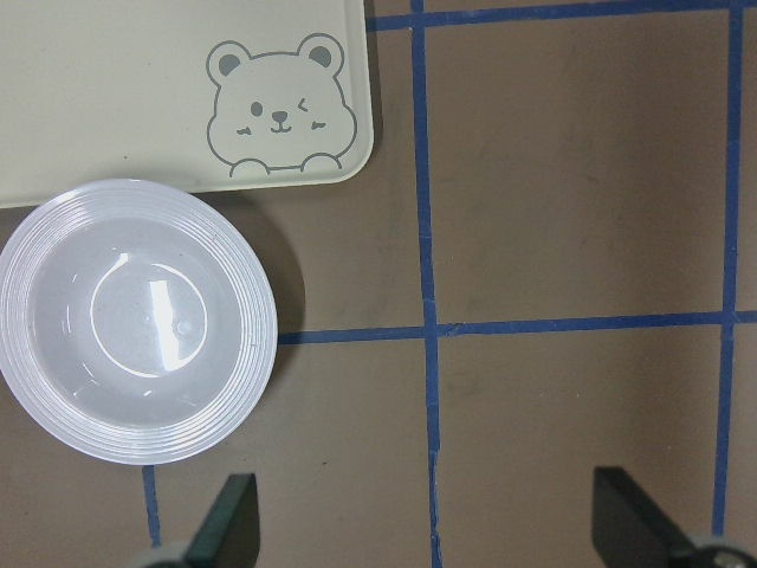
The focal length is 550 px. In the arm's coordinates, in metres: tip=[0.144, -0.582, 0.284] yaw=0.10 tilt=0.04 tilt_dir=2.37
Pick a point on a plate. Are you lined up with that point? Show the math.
Plate: pixel (137, 318)
Spot straight below the gripper: (407, 328)
Offset right in the image ≈ -0.218 m
Offset up in the image ≈ 0.013 m
Image right, in the arm's axes = (cos(yaw), sin(yaw)) = (cos(0.10), sin(0.10)) = (0.995, 0.100)
Image up, in the arm's axes = (-sin(yaw), cos(yaw)) = (-0.100, 0.995)
Move = offset right · image right + offset up · image up = -0.218 · (0.995, 0.100) + 0.013 · (-0.100, 0.995) = (-0.218, -0.009) m
Target = tip + move = (0.144, -0.582) + (-0.218, -0.009) = (-0.074, -0.591) m
Distance to move = √((-0.218)² + (-0.009)²) = 0.218 m
Lined up (within 0.02 m)? 0.218 ≥ 0.02, so no
